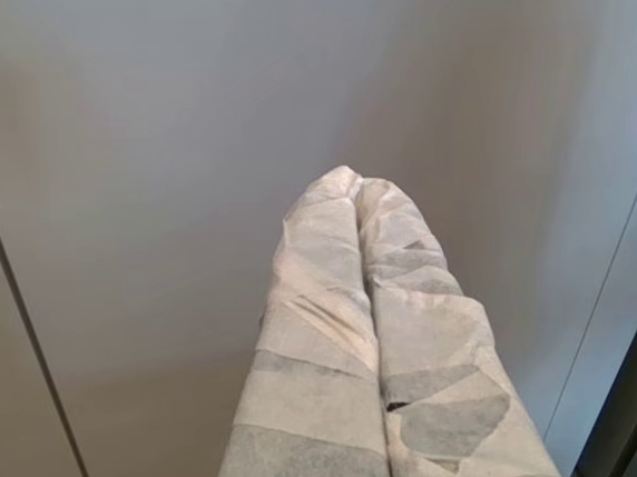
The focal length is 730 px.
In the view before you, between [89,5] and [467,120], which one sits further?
[467,120]

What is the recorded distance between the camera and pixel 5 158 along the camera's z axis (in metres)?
0.353

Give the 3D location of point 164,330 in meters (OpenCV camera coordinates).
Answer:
(-0.103, 0.061, 0.476)

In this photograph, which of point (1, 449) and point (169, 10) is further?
point (1, 449)

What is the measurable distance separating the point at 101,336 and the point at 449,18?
28.4 cm

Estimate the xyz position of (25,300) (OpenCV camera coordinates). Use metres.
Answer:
(-0.172, 0.036, 0.417)

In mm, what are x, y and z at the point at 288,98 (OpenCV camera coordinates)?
(-17, -76, 393)

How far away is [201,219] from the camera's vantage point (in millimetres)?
426

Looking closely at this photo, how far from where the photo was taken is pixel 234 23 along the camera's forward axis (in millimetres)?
353

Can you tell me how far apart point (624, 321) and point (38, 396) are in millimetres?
525

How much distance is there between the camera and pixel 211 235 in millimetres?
436

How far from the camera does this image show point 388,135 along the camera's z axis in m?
0.437

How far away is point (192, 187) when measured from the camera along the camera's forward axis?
0.409 m

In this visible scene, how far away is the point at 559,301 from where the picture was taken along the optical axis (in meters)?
0.632

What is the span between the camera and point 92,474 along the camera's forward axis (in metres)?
0.551

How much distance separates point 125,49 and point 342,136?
13.8 centimetres

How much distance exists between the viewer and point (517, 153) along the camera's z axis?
49.2 centimetres

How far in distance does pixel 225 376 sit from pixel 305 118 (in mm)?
217

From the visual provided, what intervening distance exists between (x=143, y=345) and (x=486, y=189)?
0.834ft

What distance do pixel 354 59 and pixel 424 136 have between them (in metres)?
0.080

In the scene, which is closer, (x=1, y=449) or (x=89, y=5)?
(x=89, y=5)
